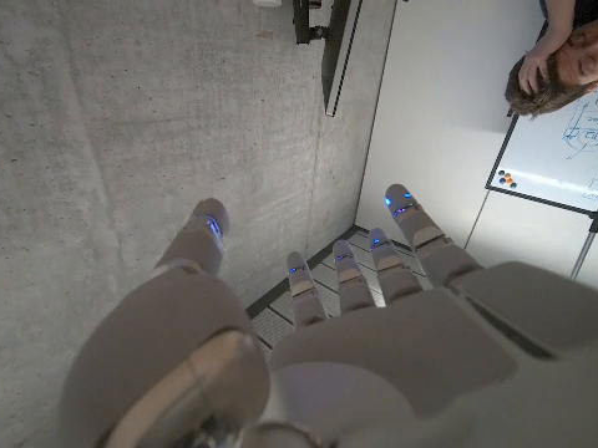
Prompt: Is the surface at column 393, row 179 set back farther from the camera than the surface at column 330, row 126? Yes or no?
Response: Yes.

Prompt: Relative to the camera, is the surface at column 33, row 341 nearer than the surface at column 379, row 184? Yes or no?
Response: Yes.

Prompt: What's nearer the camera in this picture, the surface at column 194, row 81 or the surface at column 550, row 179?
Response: The surface at column 194, row 81.

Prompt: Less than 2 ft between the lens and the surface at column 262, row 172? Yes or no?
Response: No.

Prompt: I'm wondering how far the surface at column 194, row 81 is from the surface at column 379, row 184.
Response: 5.8 ft.

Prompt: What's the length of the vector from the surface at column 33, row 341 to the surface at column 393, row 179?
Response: 7.5 ft.

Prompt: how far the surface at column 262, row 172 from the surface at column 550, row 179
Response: 4.9 ft.

